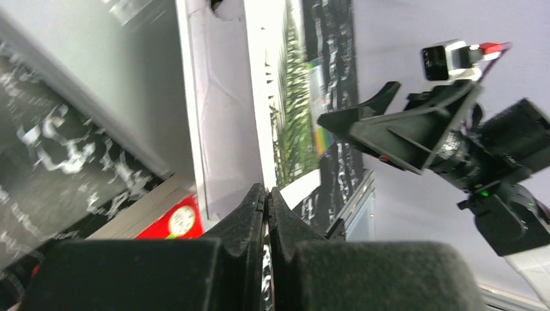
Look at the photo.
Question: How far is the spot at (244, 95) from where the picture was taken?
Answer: 14.6 centimeters.

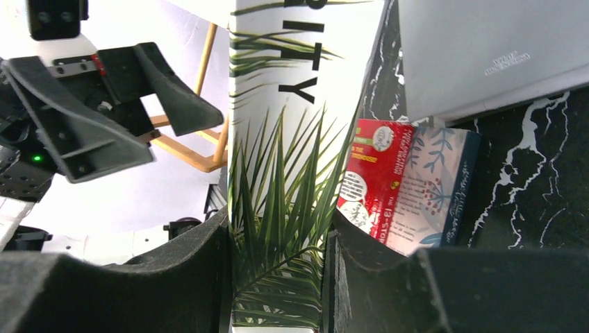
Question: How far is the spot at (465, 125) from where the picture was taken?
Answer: 24.8 centimeters.

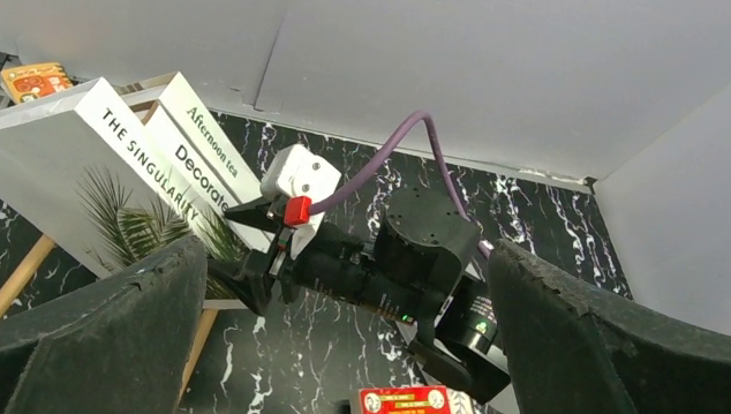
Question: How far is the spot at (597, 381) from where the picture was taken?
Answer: 8.5 centimeters.

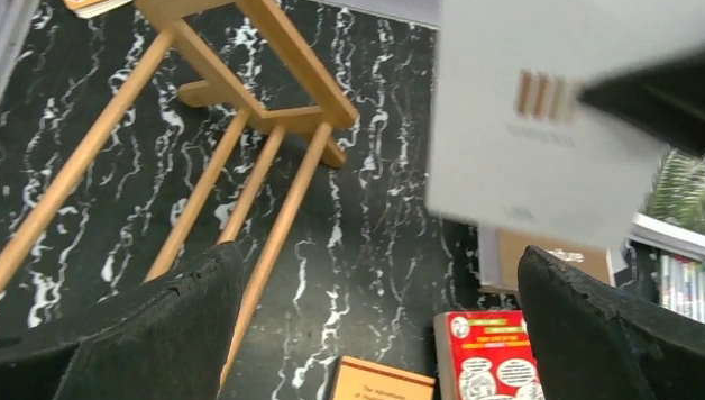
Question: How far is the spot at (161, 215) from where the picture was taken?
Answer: 54.7 centimeters.

